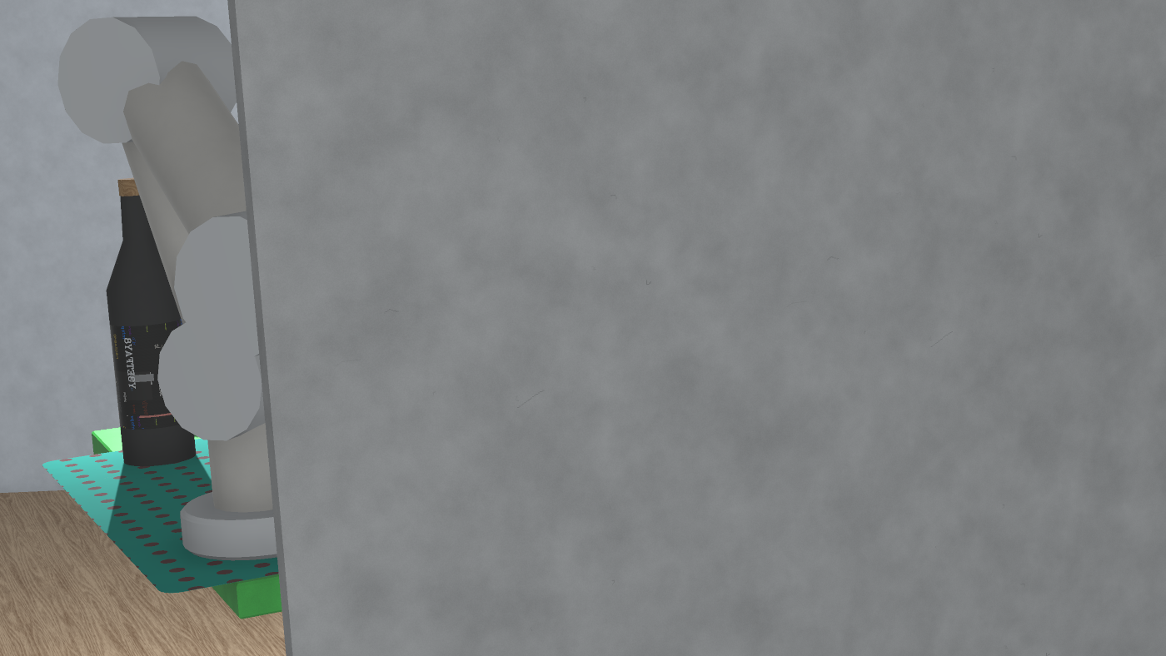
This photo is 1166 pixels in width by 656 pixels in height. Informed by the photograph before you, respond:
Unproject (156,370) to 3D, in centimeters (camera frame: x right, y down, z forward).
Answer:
(-44.7, 4.5, 184.6)

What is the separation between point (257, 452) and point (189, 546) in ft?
0.334

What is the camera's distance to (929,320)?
1405 mm

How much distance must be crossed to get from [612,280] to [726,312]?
0.099 m

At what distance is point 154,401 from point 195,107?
0.520m

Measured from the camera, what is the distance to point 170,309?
6.070ft

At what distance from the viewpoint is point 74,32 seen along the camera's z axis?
1466mm

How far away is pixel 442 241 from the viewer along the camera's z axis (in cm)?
122.7

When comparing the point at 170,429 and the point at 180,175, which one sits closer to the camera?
the point at 180,175

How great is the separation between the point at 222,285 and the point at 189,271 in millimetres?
30

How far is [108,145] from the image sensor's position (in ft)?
14.830

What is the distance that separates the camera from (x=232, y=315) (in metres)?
1.287

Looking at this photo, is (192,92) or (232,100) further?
(232,100)

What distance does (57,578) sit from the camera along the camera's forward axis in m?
3.852

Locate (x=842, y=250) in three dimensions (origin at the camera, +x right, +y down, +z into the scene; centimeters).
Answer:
(20.1, -6.0, 136.4)

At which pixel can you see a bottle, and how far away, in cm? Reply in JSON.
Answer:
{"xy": [142, 341], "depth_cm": 183.8}

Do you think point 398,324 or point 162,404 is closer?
point 398,324

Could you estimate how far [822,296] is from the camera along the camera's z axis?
1.361 metres
